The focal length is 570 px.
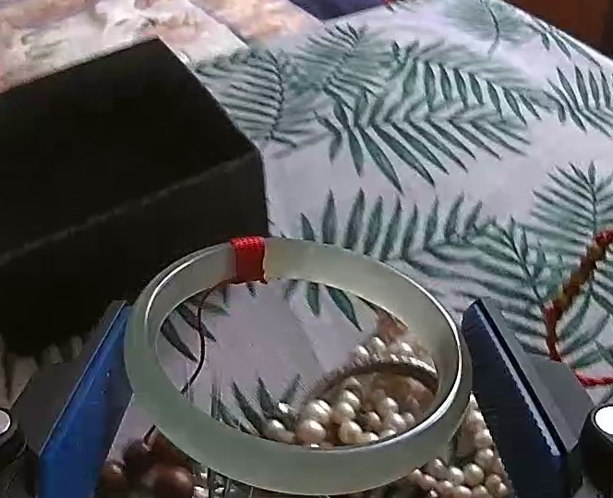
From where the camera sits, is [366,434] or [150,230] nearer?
[366,434]

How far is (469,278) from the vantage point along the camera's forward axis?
0.248 metres

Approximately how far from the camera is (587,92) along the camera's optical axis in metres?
0.342

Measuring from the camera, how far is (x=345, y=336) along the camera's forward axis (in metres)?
0.230

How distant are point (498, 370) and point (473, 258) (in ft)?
0.539

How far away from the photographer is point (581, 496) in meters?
0.067

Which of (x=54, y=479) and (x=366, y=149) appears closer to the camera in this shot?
(x=54, y=479)

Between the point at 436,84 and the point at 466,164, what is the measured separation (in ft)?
0.263

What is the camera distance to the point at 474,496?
6.98 inches

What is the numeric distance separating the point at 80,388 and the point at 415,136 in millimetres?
263

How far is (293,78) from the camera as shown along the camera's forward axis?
35.8 cm

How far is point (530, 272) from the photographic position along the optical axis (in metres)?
0.248

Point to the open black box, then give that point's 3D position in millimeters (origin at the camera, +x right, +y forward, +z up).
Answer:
[112, 173], at (-107, 300, 40)

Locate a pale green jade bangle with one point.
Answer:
(301, 464)

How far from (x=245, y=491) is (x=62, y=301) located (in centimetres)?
10.0

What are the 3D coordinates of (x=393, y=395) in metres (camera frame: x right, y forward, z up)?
(0.030, 0.195, -0.052)

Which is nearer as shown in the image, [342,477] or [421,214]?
[342,477]

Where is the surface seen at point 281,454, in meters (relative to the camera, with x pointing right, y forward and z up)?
(-0.004, 0.088, -0.033)

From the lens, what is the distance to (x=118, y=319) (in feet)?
0.360
